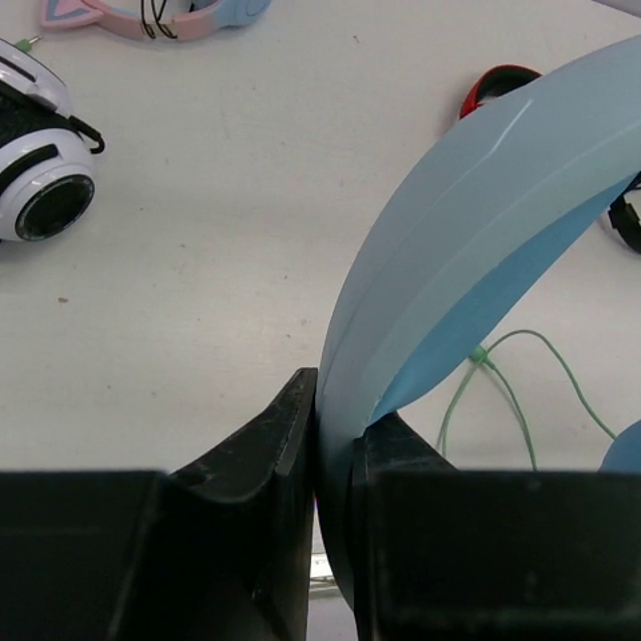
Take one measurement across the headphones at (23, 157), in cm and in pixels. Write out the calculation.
Real size ≈ 13.1 cm
Opposite edges: (23, 52), (23, 239)
Apparent size = 239 - 52 = 187 px
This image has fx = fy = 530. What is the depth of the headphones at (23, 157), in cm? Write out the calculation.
Depth = focal length · real size / apparent size = 530 · 13.1 / 187 = 37.1 cm
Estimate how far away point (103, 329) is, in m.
0.428
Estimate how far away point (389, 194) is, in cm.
54.9
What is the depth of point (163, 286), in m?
0.452
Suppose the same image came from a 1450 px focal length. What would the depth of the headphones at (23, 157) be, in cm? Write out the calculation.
Depth = focal length · real size / apparent size = 1450 · 13.1 / 187 = 101.6 cm
